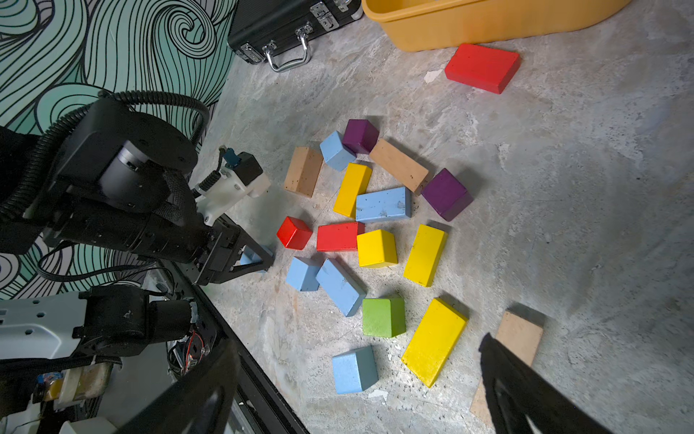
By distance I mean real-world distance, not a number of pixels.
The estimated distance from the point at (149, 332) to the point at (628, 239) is 55 cm.
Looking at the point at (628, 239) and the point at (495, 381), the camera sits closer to the point at (495, 381).
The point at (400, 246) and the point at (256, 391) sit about 26 cm from each other.
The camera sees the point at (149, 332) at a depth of 37 cm.
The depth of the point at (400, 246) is 25 cm.
